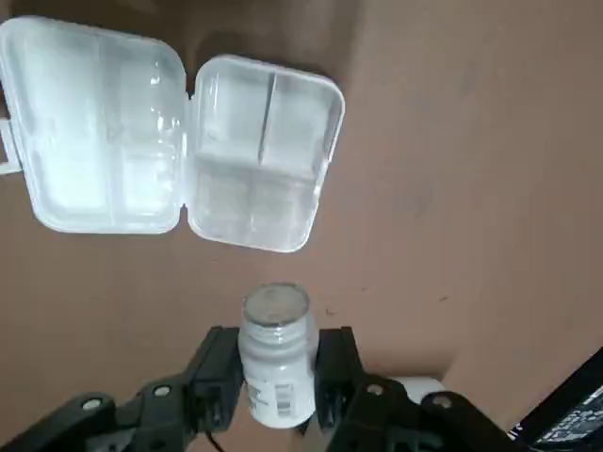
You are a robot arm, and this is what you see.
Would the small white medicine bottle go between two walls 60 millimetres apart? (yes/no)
Yes.
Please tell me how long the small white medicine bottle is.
53 millimetres.
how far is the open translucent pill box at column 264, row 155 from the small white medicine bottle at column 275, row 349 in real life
119 millimetres.
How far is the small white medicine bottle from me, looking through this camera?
115 millimetres.
